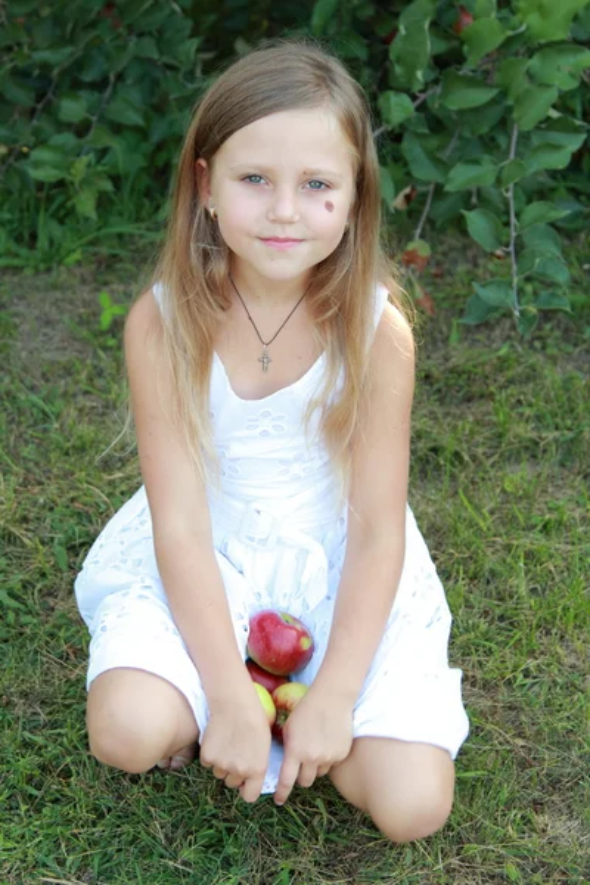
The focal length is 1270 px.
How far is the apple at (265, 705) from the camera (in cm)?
204.7
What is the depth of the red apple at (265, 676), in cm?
214.6
